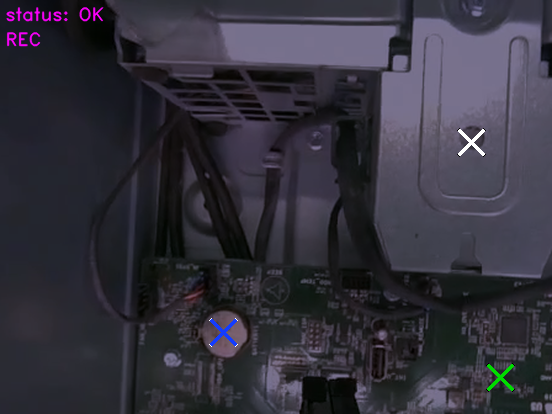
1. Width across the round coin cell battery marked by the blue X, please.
20 mm
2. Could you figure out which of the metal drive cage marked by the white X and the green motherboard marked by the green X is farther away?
the green motherboard
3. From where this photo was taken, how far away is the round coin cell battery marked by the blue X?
207 mm
